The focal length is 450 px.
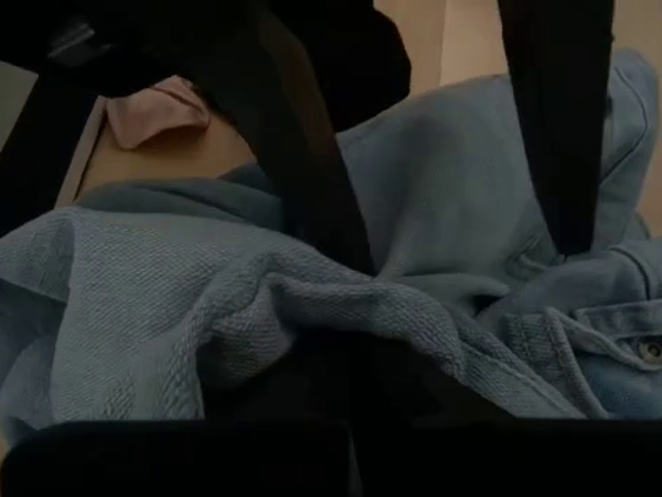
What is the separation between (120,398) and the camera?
80 millimetres

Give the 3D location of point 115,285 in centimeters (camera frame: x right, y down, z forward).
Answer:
(-4.4, 0.7, 8.8)

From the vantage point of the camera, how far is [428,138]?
6.10 inches

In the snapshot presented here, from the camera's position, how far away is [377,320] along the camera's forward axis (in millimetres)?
87

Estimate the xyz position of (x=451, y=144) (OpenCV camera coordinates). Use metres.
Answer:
(0.042, -0.036, 0.158)

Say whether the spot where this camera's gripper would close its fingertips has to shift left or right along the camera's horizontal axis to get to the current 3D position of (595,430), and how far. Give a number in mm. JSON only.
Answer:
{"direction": "right", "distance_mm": 17}

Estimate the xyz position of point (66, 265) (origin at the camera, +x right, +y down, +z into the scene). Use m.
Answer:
(-0.059, 0.004, 0.096)

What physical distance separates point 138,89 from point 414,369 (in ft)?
0.400

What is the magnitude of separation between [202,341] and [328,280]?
0.027 metres

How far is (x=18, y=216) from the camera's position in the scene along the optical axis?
0.231 m

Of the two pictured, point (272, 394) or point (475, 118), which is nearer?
point (272, 394)

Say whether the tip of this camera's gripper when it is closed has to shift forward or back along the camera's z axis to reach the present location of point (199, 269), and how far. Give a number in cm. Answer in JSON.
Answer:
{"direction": "back", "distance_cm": 2.2}

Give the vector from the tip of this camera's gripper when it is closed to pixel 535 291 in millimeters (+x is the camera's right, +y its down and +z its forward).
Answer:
(75, -3, 66)

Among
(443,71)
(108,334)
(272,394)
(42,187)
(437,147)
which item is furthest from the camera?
(443,71)

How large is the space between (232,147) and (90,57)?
223 mm

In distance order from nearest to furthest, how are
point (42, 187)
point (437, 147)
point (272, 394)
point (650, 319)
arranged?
point (272, 394)
point (437, 147)
point (650, 319)
point (42, 187)

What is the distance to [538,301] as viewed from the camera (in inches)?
6.91

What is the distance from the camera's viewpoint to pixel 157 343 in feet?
0.267

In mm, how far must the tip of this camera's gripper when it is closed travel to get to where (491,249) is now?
80

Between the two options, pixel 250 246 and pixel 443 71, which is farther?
pixel 443 71

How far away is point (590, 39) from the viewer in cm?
8.2

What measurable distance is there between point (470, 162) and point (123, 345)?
0.128 meters

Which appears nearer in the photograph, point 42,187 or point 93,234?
point 93,234

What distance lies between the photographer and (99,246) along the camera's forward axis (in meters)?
0.091

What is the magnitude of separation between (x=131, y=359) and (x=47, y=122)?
0.226m

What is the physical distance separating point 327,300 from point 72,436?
0.057m

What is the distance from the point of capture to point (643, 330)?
0.178 meters
